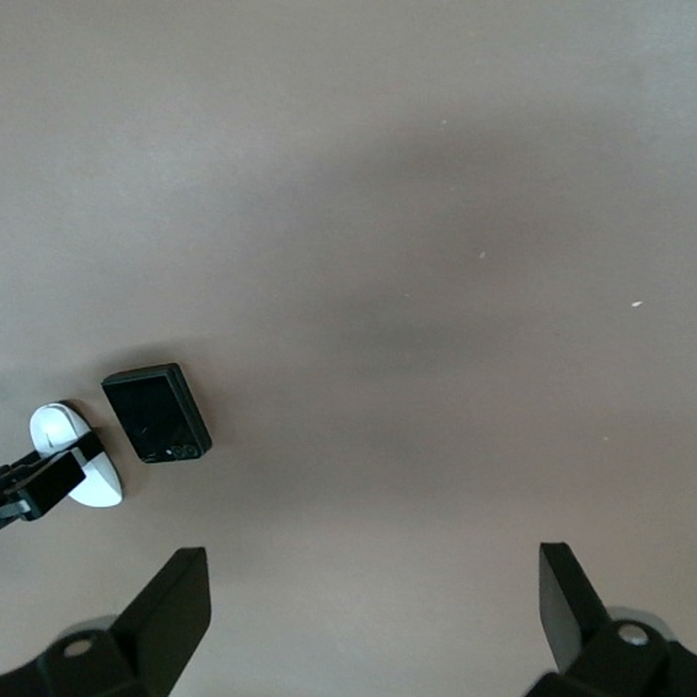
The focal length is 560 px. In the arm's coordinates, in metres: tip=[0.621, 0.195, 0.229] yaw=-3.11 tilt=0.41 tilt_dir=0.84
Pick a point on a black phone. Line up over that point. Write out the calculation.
Black phone: pixel (151, 400)
Spot straight below the gripper: (493, 305)
Error right in the image ~ -0.272 m
Error up in the image ~ -0.097 m
Image right, in the arm's axes = (cos(yaw), sin(yaw)) = (cos(-3.11), sin(-3.11)) = (-1.000, -0.032)
Image up, in the arm's axes = (-sin(yaw), cos(yaw)) = (0.032, -1.000)
Move = error right * image right + error up * image up = -0.272 * (-1.000, -0.032) + (-0.097) * (0.032, -1.000) = (0.269, 0.106) m
New position = tip + move = (0.621, 0.195) + (0.269, 0.106) = (0.890, 0.301) m
Length of the move = sqrt(0.269**2 + 0.106**2) = 0.289 m
Lined up before moving (within 0.02 m)? 0.289 >= 0.02, so no
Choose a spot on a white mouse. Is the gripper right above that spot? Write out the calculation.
White mouse: pixel (57, 427)
Spot straight below the gripper: (493, 305)
Error right in the image ~ -0.374 m
Error up in the image ~ -0.135 m
Image right, in the arm's axes = (cos(yaw), sin(yaw)) = (cos(-3.11), sin(-3.11)) = (-1.000, -0.032)
Image up, in the arm's axes = (-sin(yaw), cos(yaw)) = (0.032, -1.000)
Move = error right * image right + error up * image up = -0.374 * (-1.000, -0.032) + (-0.135) * (0.032, -1.000) = (0.370, 0.147) m
New position = tip + move = (0.621, 0.195) + (0.370, 0.147) = (0.991, 0.342) m
Length of the move = sqrt(0.370**2 + 0.147**2) = 0.398 m
Lined up (within 0.02 m)? 0.398 >= 0.02, so no
